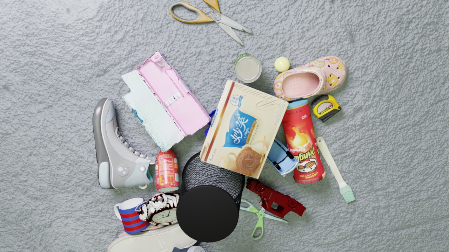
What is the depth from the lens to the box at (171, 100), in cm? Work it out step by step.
Opposite edges: (138, 65), (190, 135)
Actual size across the view: about 22.7 cm
Size in pixels = sqrt((190 - 138)^2 + (135 - 65)^2) = 87 px
Focal length: about 320 px
Depth = focal length * actual size / size in pixels = 320 * 22.7 / 87 = 83.5 cm
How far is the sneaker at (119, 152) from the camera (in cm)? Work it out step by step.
Opposite edges: (107, 98), (116, 188)
Actual size across the view: about 25.1 cm
Size in pixels = sqrt((116 - 107)^2 + (188 - 98)^2) = 90 px
Depth = focal length * actual size / size in pixels = 320 * 25.1 / 90 = 89.2 cm
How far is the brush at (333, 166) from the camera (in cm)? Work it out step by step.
Opposite edges: (319, 137), (351, 201)
Actual size across the view: about 20.5 cm
Size in pixels = sqrt((351 - 319)^2 + (201 - 137)^2) = 72 px
Depth = focal length * actual size / size in pixels = 320 * 20.5 / 72 = 91.1 cm
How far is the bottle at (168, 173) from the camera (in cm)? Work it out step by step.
Opposite edges: (165, 151), (168, 192)
Actual size across the view: about 11.1 cm
Size in pixels = sqrt((168 - 165)^2 + (192 - 151)^2) = 41 px
Depth = focal length * actual size / size in pixels = 320 * 11.1 / 41 = 86.6 cm
